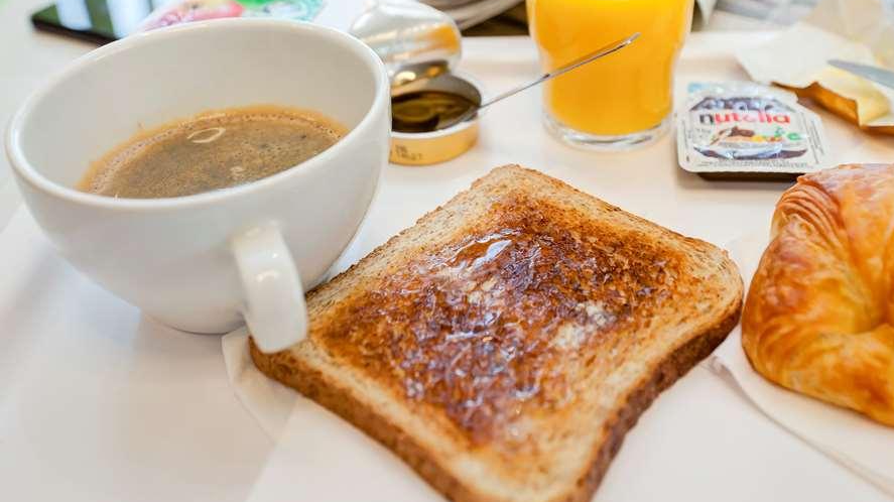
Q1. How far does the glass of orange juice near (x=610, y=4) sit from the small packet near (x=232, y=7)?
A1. 192 mm

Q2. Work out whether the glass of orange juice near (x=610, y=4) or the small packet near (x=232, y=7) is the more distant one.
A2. the small packet

